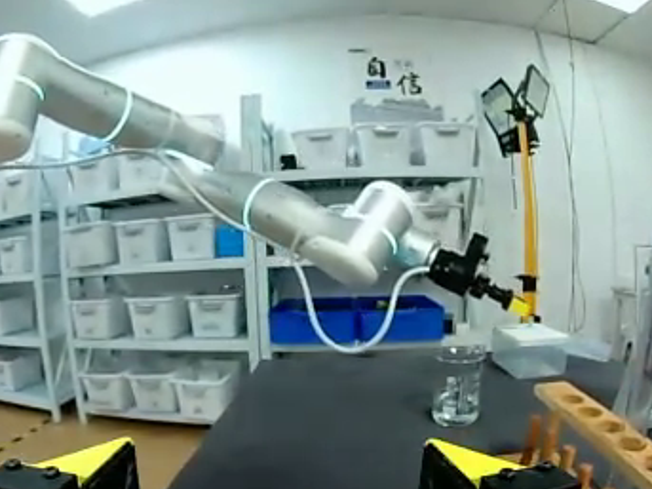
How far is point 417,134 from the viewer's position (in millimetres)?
2006

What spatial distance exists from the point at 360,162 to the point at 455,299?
1.029 meters

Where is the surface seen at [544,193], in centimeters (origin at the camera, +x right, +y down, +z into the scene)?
(145.3, -38.3, 237.9)

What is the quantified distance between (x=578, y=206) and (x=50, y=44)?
3911mm

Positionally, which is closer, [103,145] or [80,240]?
[80,240]

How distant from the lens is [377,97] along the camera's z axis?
2.475 meters

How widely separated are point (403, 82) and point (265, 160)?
109.5 centimetres

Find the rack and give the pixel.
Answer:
(635,467)

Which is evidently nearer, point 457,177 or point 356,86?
point 457,177

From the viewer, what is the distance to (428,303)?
2.142 m

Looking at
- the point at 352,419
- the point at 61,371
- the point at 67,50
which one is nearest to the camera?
the point at 352,419

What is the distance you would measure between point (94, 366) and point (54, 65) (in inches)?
87.80

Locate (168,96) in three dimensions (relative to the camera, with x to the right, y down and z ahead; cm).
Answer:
(-106.6, -107.8, 253.9)

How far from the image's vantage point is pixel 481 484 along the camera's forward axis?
7.4 cm

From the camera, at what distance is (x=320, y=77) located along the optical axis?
8.194 feet

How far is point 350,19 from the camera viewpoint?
8.216 feet

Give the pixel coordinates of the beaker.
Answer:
(459, 383)

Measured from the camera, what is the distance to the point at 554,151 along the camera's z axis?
94.18 inches

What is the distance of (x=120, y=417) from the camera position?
6.833ft
